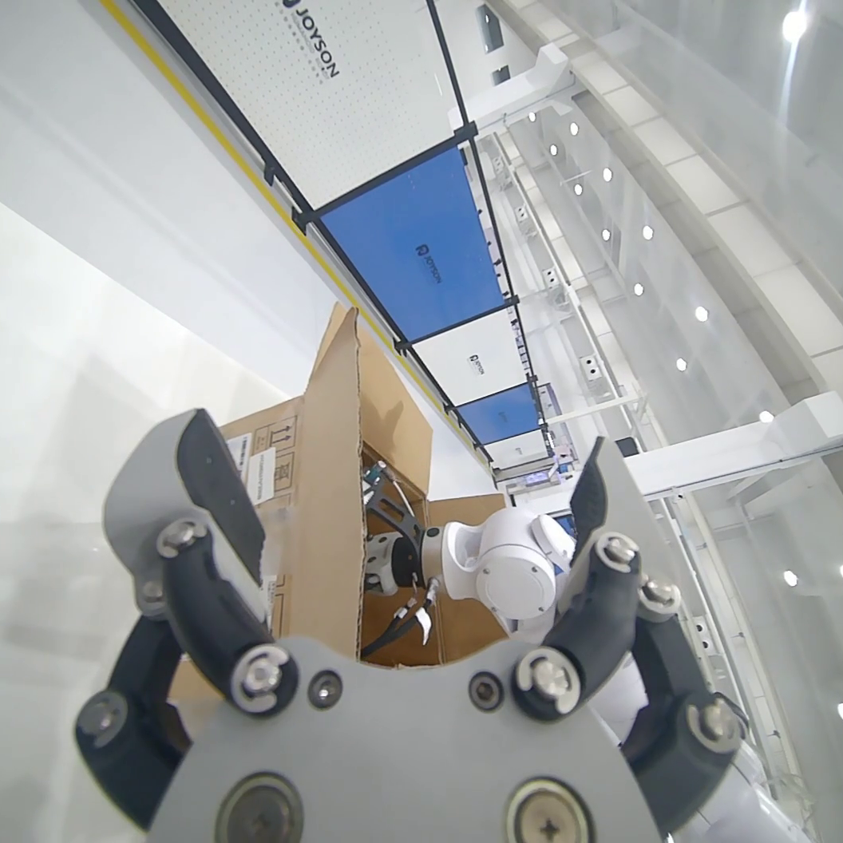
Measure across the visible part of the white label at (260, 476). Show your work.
True span ≈ 4.7 cm
Edges: (259, 504), (262, 452)
Span in pixels = √((262 - 259)² + (504 - 452)²) = 52 px
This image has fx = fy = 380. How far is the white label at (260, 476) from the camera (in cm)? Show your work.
Depth = focal length × true span / span in pixels = 380 × 4.7 / 52 = 34.3 cm
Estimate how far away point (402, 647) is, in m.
0.496
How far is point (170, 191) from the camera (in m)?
1.389
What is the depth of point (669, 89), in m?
5.167
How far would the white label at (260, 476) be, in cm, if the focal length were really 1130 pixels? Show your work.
Depth = focal length × true span / span in pixels = 1130 × 4.7 / 52 = 102.1 cm
